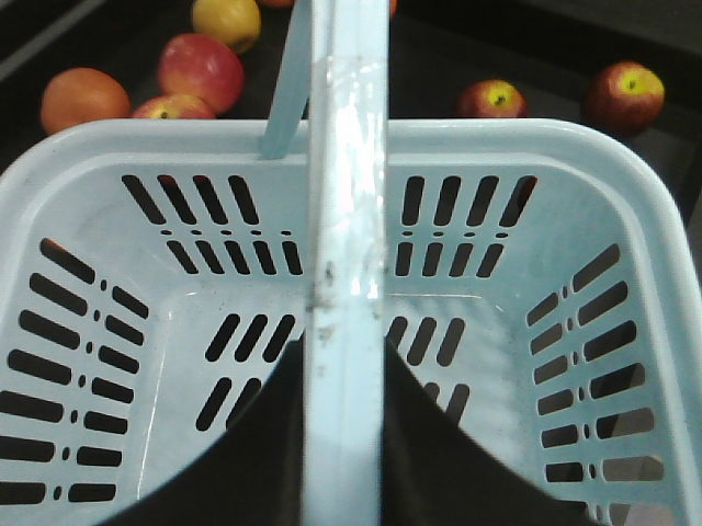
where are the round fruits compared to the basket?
they're on the dark surface behind the basket, past its far rim.

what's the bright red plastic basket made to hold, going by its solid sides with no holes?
the basket is actually pale blue and its sides have lots of slots, so i can't say what it's meant to hold.

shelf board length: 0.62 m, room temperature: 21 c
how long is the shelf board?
0.62 m

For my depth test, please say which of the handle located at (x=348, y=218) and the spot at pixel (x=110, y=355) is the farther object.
the spot at pixel (x=110, y=355)

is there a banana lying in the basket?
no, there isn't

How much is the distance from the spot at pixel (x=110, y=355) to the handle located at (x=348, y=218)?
252 mm

